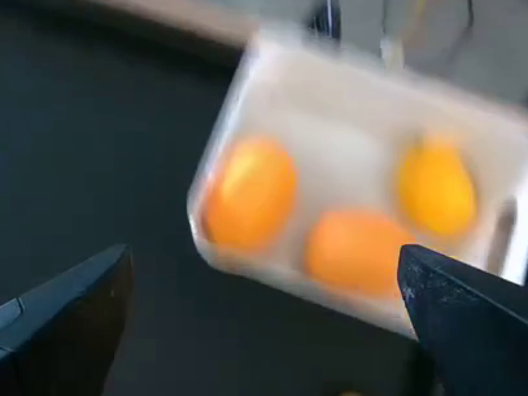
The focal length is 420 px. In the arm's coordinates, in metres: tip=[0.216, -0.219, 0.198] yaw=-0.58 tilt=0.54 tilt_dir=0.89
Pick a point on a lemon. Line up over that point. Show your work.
Lemon: pixel (436, 190)
Spot straight below the gripper: (237, 273)
Gap right in the image ≈ 0.137 m
Gap up in the image ≈ 0.056 m
Image right, in the arm's axes = (cos(yaw), sin(yaw)) = (cos(-0.58), sin(-0.58)) = (0.836, -0.548)
Image up, in the arm's axes = (-sin(yaw), cos(yaw)) = (0.548, 0.836)
Move = gap right · image right + gap up · image up = 0.137 · (0.836, -0.548) + 0.056 · (0.548, 0.836) = (0.145, -0.028) m
Target = tip + move = (0.216, -0.219) + (0.145, -0.028) = (0.361, -0.247) m
Length of the move = √(0.145² + (-0.028)²) = 0.148 m
Lined up to begin with (within 0.02 m)? 0.148 ≥ 0.02, so no
